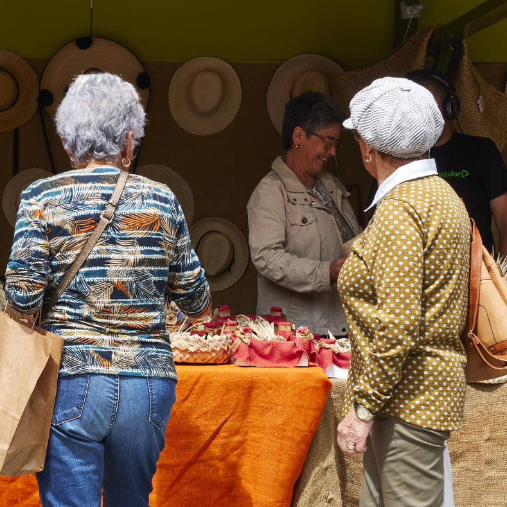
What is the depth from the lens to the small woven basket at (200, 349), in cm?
369.3
